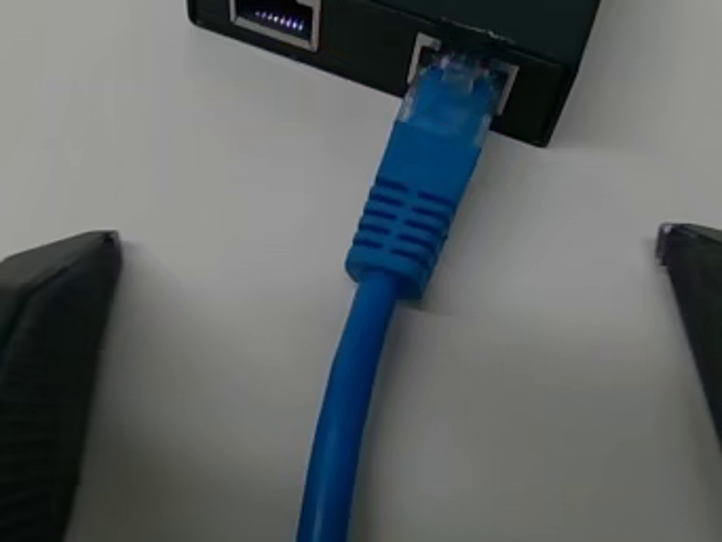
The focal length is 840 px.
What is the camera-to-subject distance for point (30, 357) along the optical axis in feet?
0.233

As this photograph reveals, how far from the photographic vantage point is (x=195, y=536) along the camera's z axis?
9.0 centimetres

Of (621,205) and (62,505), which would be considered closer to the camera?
(62,505)

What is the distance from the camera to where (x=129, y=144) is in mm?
114

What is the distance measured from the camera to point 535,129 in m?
0.112

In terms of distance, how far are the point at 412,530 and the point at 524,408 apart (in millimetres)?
19

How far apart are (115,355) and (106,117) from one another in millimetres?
37

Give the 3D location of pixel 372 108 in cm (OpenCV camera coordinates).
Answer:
(0.2, -2.3, 11.7)

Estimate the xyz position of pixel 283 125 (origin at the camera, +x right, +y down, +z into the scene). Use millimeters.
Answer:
(-11, -21, 116)

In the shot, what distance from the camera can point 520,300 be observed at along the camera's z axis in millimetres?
106

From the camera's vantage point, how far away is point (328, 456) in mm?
88

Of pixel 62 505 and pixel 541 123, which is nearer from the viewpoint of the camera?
pixel 62 505

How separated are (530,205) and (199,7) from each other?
5.4cm

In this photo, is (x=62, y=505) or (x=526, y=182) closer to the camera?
(x=62, y=505)

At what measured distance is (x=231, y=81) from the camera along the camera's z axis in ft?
0.392

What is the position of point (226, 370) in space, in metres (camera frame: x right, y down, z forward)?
(-0.016, 0.012, 0.099)

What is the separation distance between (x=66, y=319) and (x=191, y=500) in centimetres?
2.6

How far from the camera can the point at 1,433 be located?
0.213ft

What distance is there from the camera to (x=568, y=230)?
11.2 cm

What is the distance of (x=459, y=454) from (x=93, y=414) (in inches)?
1.63
